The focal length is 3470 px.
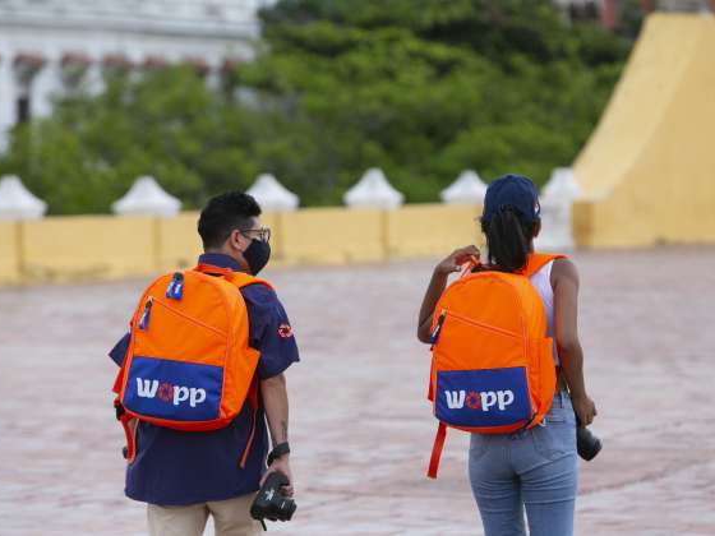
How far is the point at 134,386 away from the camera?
8.93m

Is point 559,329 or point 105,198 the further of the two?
point 105,198

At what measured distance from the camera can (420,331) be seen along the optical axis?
959 centimetres

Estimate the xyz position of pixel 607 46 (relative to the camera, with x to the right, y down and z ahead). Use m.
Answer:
(5.41, -4.80, 75.18)

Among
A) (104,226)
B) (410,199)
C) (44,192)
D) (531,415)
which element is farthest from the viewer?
(410,199)

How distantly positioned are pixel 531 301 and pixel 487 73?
60.6 m

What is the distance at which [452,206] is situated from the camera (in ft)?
150

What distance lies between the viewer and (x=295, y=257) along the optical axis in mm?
41680

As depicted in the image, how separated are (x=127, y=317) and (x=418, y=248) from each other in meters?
15.0

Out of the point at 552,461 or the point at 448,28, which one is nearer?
the point at 552,461

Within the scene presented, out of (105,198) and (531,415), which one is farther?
(105,198)

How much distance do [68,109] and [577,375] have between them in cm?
5339

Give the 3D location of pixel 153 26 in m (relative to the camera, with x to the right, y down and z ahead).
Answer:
(-4.64, -5.52, 79.20)

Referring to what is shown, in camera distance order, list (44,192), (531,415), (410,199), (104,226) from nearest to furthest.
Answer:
(531,415), (104,226), (44,192), (410,199)

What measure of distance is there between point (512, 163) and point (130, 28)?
16821 millimetres

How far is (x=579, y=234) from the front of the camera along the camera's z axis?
46545 millimetres

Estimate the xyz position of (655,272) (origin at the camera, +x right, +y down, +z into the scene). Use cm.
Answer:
(328, 5, 3825)

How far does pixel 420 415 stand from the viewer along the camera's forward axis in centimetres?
1880

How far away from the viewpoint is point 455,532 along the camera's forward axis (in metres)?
13.1

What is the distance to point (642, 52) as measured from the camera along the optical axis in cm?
5091

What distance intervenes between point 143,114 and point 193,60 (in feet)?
61.3

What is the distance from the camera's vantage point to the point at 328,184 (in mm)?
64934

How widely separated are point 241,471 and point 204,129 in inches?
2072
